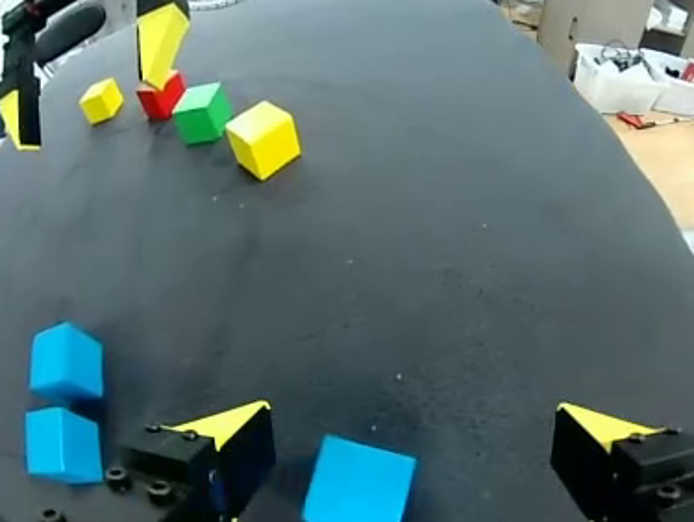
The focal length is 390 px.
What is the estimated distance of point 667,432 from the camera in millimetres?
59

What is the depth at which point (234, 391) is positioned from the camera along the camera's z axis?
6.27 inches

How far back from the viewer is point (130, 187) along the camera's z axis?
24.6cm

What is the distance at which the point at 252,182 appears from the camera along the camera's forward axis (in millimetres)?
228

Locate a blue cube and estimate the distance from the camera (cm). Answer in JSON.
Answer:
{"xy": [359, 487], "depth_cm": 10.6}

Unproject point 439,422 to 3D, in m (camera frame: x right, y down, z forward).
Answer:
(0.035, 0.064, 0.141)

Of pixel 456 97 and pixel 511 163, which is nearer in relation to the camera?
pixel 511 163

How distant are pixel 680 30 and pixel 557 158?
217.1 cm

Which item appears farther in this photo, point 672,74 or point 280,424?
point 672,74

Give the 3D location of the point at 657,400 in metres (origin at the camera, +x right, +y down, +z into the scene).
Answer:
(0.136, 0.064, 0.125)

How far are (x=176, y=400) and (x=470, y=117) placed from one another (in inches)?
9.46

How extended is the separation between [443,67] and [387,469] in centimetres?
28.6

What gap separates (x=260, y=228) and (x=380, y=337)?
0.295 ft

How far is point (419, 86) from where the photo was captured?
0.871ft

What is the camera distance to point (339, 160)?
9.00 inches

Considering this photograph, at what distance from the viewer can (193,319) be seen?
181mm

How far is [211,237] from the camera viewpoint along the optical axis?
20.9 centimetres

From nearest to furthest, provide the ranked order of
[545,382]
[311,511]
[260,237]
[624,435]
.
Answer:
[624,435] < [311,511] < [545,382] < [260,237]
